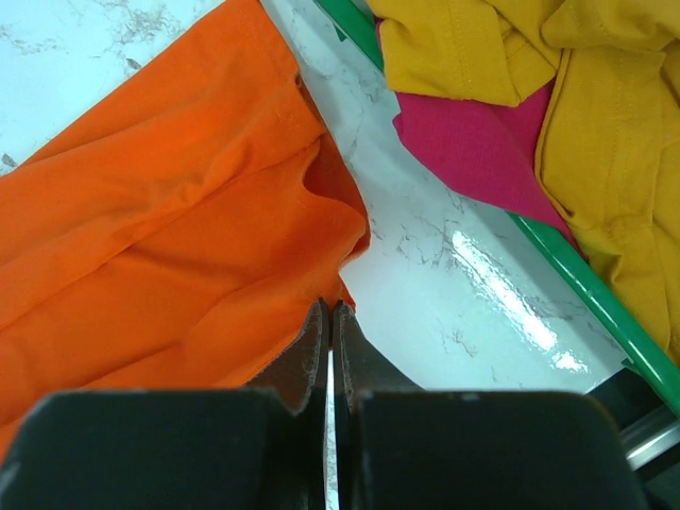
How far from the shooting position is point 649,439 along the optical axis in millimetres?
236

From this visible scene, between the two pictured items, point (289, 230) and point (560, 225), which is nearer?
point (560, 225)

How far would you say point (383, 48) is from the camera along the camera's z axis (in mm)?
170

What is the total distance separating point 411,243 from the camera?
0.258 metres

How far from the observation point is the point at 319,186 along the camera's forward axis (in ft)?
0.866

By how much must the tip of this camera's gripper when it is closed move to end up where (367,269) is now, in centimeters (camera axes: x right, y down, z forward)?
(2.1, -1.2, 11.5)

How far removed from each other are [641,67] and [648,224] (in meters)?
0.071

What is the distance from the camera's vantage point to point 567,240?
188mm

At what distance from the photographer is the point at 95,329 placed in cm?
30.3

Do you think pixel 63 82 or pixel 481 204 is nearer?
pixel 481 204

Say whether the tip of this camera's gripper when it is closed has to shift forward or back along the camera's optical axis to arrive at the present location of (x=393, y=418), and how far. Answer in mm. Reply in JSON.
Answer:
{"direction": "back", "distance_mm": 117}

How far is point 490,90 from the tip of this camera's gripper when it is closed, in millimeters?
111

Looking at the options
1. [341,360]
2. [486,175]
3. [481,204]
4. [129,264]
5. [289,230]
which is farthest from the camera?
[129,264]

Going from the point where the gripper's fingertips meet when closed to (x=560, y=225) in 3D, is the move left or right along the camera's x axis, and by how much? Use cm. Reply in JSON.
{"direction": "right", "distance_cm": 10.0}

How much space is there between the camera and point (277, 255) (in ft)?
0.899

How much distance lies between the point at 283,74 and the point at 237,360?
0.619ft

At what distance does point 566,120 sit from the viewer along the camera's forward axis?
18.3 centimetres

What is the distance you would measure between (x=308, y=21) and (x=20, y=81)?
0.228 metres

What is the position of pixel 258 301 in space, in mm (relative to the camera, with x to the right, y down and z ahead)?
(-50, 28, 261)

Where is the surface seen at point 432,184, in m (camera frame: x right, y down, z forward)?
(0.058, -0.044, 0.254)

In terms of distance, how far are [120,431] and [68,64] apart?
0.363 m

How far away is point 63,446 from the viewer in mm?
31

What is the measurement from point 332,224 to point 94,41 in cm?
22.5

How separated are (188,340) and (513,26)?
0.849ft

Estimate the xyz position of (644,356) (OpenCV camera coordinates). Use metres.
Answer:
(0.136, 0.045, 0.182)

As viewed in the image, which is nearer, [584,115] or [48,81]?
[584,115]

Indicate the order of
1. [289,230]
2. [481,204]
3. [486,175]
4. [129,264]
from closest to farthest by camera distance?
[486,175] < [481,204] < [289,230] < [129,264]
